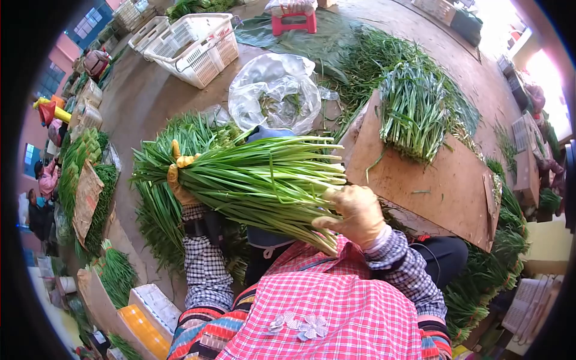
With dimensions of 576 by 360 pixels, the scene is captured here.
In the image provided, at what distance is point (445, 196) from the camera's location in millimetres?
459

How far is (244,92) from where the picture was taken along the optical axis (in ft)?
2.371

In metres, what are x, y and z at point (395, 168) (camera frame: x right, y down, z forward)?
(0.280, -0.055, 0.475)

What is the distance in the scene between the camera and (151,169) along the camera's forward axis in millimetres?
309

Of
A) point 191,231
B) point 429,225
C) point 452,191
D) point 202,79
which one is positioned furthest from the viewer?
point 202,79

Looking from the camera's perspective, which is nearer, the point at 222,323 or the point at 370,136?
the point at 222,323

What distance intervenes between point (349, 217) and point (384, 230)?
0.235 feet

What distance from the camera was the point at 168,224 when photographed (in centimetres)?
42.4

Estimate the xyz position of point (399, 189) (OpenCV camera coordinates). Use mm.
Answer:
(292, 6, 467)

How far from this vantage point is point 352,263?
1.095 feet

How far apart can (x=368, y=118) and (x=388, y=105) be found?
0.080 metres

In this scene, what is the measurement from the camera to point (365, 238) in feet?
0.921

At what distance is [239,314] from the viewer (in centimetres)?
18.6

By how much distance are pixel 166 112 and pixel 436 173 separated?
1703mm

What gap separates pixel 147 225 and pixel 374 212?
0.736 m

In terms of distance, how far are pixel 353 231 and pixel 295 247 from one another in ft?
0.510

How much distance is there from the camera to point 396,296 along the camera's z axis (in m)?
0.205

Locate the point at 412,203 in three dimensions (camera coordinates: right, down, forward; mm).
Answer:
(333, 46, 458)

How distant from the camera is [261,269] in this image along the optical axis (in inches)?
17.09

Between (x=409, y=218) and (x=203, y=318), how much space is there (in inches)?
30.83

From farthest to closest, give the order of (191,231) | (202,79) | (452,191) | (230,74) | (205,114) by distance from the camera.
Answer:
(230,74), (202,79), (205,114), (452,191), (191,231)
